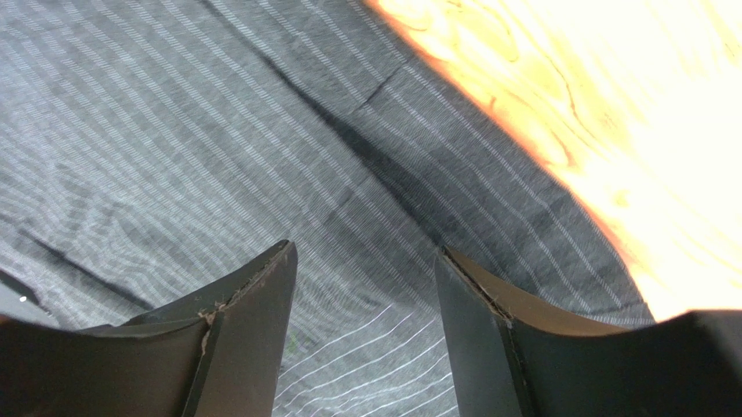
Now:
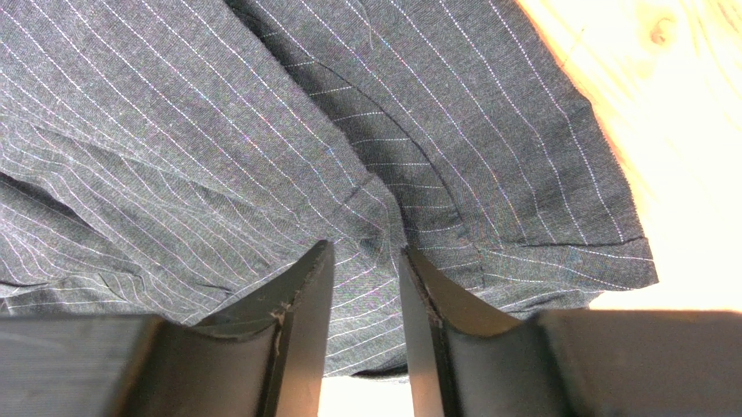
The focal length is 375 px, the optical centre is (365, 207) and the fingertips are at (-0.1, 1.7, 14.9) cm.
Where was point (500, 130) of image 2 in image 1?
[496, 219]
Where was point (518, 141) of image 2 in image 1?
[511, 230]
